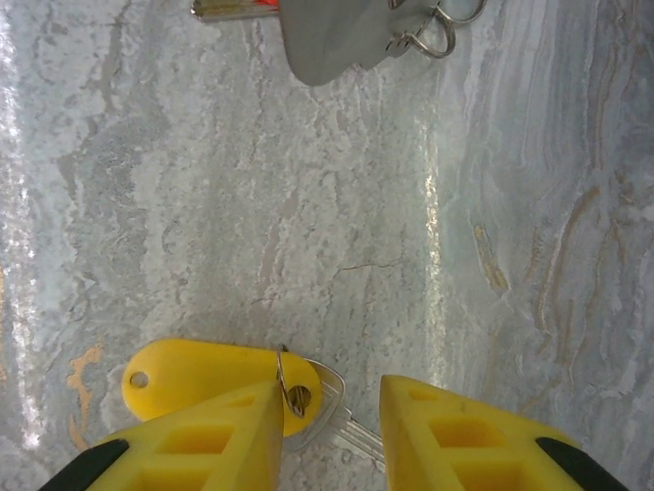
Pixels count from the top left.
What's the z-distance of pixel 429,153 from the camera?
Pixel 429,153 sits about 11.7 cm away.

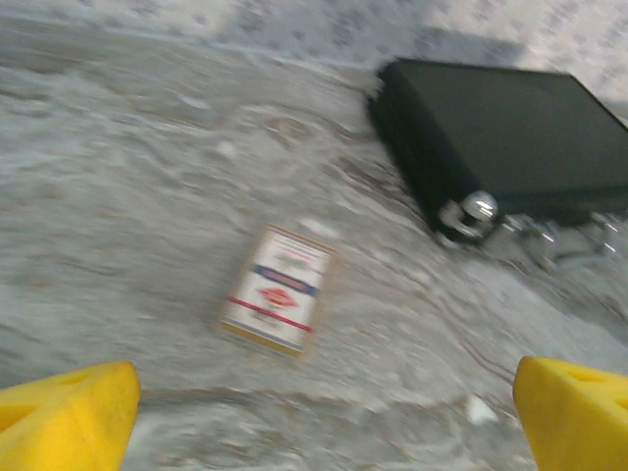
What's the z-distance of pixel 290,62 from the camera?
Pixel 290,62 sits about 45.7 cm away.

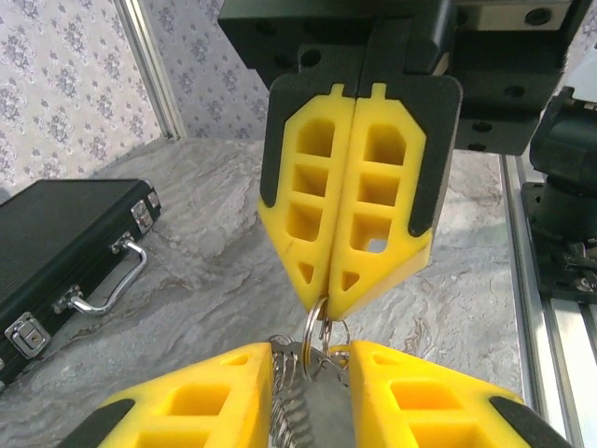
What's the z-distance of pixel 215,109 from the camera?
Pixel 215,109 sits about 84.1 cm away.

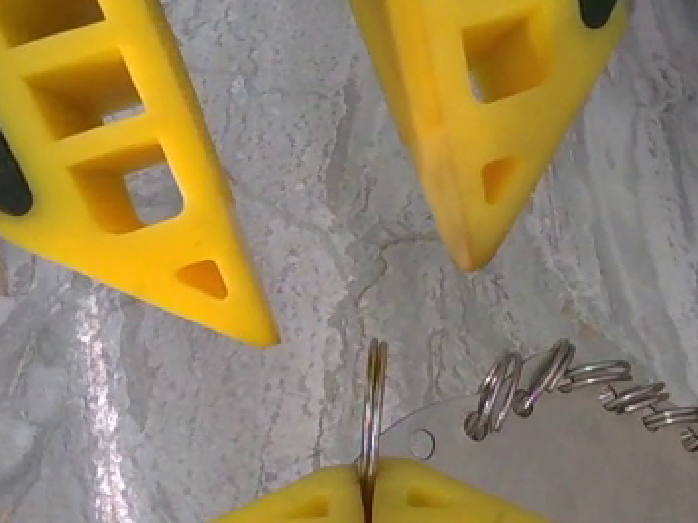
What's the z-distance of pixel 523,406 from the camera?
Pixel 523,406 sits about 19.5 cm away.

